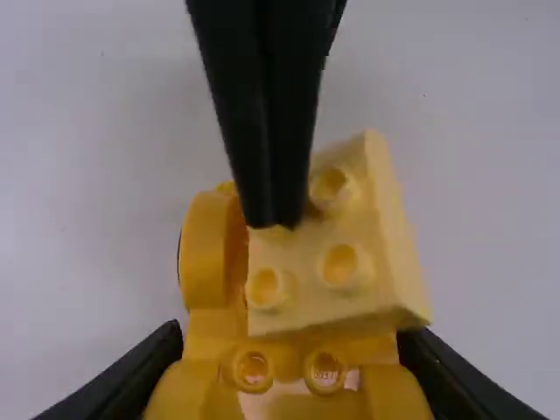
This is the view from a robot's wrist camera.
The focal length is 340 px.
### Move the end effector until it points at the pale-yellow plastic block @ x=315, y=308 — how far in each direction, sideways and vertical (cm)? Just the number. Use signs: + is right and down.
[0.5, -2.8]

